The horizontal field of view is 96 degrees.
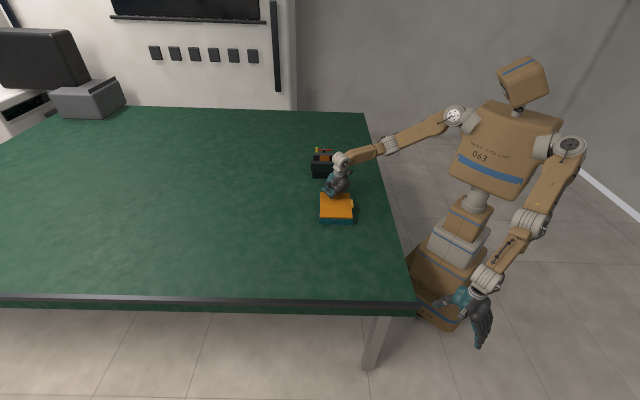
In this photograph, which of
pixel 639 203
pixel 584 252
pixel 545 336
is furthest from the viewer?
pixel 639 203

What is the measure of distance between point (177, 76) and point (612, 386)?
157.25 inches

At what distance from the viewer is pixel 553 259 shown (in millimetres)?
2393

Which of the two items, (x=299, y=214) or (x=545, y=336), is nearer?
(x=299, y=214)

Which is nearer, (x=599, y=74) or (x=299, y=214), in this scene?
(x=299, y=214)

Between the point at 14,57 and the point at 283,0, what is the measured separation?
2159 millimetres

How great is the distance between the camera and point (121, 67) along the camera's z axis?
9.068ft

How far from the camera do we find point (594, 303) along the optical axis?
81.97 inches

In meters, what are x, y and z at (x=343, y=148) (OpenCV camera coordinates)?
(0.177, -0.388, 2.173)

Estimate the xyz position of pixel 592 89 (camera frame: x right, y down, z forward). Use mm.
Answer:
(3237, -1313, 3429)

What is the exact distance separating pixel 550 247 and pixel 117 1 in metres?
4.234

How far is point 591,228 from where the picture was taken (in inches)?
106.40

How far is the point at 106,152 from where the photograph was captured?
79.74 inches

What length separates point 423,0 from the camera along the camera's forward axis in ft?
10.063

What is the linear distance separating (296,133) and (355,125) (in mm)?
531

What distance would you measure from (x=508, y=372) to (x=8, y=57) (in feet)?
13.682

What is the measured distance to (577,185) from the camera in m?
3.252

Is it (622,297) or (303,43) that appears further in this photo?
(303,43)

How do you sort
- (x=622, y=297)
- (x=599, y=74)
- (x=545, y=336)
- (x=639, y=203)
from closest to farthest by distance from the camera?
(x=545, y=336), (x=622, y=297), (x=639, y=203), (x=599, y=74)

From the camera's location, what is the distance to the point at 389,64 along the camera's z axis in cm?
346.7

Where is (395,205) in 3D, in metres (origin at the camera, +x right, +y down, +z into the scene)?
(0.753, 0.055, 2.879)

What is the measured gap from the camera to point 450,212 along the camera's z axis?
1.624 metres

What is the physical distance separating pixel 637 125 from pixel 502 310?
264.6 cm
